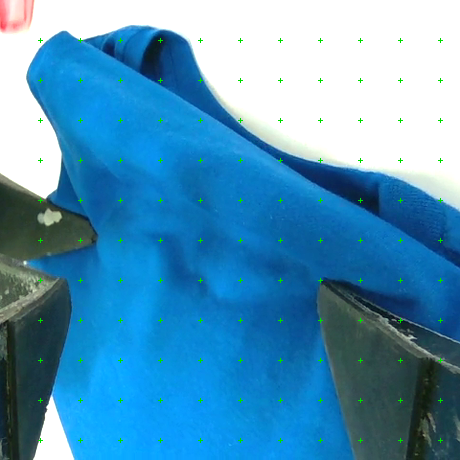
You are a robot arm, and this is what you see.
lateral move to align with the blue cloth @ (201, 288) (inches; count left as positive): -0.1
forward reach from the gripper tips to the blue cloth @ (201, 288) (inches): 0.6
